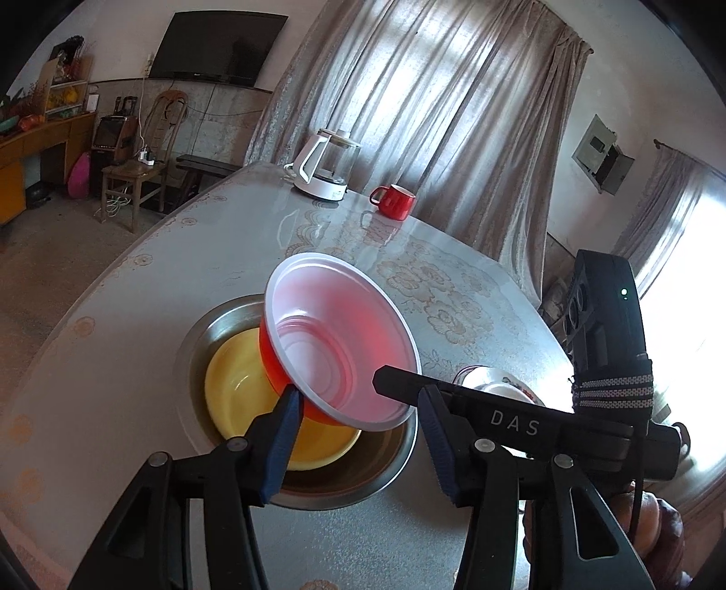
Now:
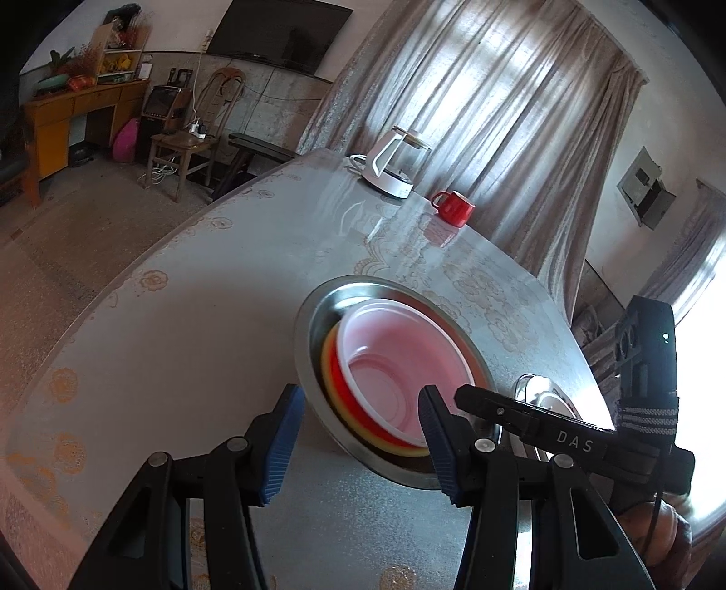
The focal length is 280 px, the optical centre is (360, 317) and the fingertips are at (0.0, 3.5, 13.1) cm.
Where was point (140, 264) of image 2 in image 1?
[75, 310]
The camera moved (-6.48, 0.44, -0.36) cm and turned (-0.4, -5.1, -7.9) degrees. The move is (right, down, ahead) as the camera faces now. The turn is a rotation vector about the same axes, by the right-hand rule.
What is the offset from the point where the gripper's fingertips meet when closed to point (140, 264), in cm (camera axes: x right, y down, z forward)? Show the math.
Same point in image 1: (75, 310)
Lens distortion: too large to triangulate
Estimated depth ~ 18.8 cm
Right of the camera ~ -19.4 cm
Down from the camera ~ -4.7 cm
From the fingertips = (right, down, depth) - fingertips = (-19.4, -4.7, 18.8) - (0.0, 3.5, 13.1) = (-19.4, -8.2, 5.7) cm
Between the fingers? no
